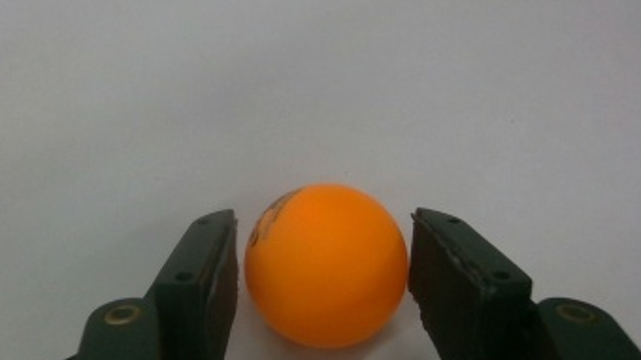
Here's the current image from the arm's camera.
Query: How wide must the gripper open to fit around the orange ball? (in inches) Just the number.
Result: 1.3
Query: What's the camera's distance to the orange ball? (in inches) Just the number.
Result: 3.0
